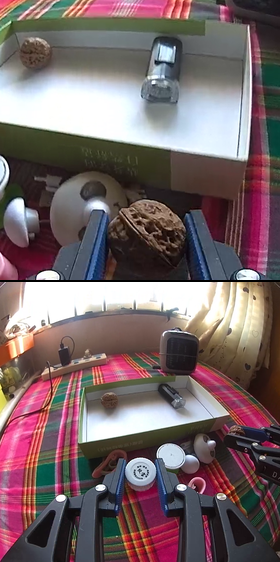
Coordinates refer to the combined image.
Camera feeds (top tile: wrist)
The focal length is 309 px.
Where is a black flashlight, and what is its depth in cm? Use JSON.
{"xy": [163, 69], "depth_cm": 21.8}
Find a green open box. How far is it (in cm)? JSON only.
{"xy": [95, 152], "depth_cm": 16.9}
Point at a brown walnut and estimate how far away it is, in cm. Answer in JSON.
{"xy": [147, 240], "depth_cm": 10.3}
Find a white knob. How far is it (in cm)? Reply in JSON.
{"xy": [18, 214], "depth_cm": 14.4}
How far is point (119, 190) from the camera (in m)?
0.158
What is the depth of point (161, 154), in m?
0.154
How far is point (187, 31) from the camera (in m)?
0.253
